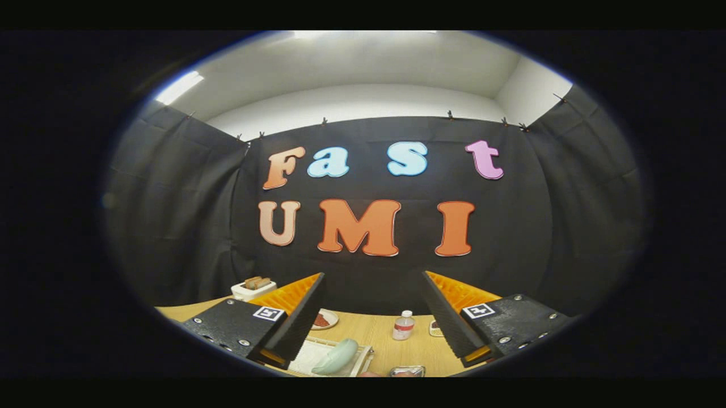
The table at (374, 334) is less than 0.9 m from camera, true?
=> yes
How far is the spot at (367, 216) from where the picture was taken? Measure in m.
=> around 0.802 m
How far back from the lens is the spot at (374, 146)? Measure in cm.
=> around 86.1 cm
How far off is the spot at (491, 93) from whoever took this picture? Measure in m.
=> around 1.265 m
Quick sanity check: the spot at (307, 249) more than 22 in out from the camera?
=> yes
